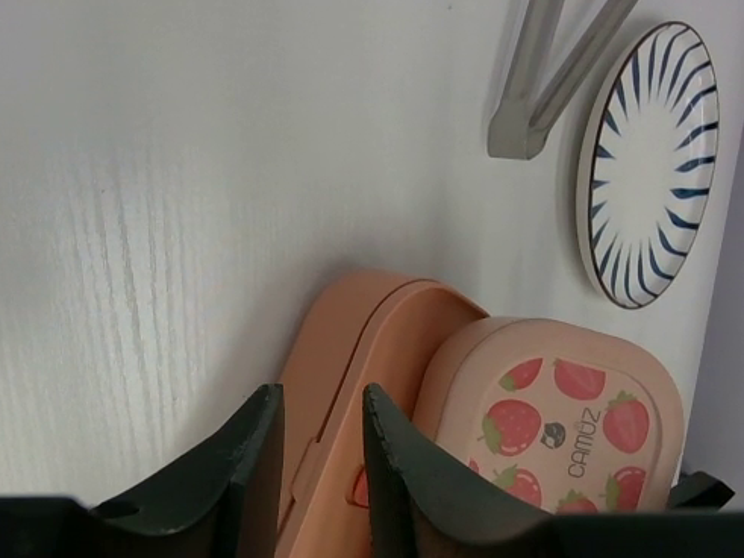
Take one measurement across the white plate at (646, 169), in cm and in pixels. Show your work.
Real size ≈ 19.9 cm
Edges: (616, 302), (678, 23)
Size in the image = sqrt((678 - 616)^2 + (302 - 23)^2) = 286 px
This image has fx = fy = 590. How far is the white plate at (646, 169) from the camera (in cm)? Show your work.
Distance = focal length * real size / size in the image = 590 * 19.9 / 286 = 41.1 cm
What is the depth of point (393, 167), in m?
0.289
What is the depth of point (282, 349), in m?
0.272
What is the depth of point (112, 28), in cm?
19.7
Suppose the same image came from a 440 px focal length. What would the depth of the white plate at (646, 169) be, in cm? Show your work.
Distance = focal length * real size / size in the image = 440 * 19.9 / 286 = 30.6 cm
